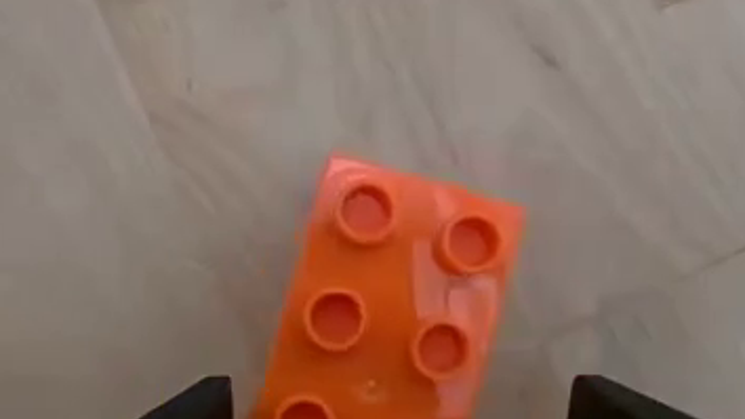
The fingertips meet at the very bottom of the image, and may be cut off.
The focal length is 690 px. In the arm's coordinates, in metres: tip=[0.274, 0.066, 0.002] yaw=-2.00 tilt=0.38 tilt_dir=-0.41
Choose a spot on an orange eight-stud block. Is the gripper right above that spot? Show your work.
Orange eight-stud block: pixel (388, 409)
Spot straight below the gripper: (400, 403)
Offset right in the picture ≈ -0.003 m
Offset up in the picture ≈ 0.001 m
Picture right, in the arm's axes = (cos(yaw), sin(yaw)) = (cos(-2.00), sin(-2.00)) = (-0.416, -0.909)
Picture up, in the arm's axes = (-sin(yaw), cos(yaw)) = (0.909, -0.416)
Move = offset right × picture right + offset up × picture up = -0.003 × (-0.416, -0.909) + 0.001 × (0.909, -0.416) = (0.002, 0.002) m
New position = tip + move = (0.274, 0.066) + (0.002, 0.002) = (0.276, 0.068) m
Length of the move = √(0.002² + 0.002²) = 0.003 m
Lined up (within 0.02 m)? 0.003 < 0.02, so yes
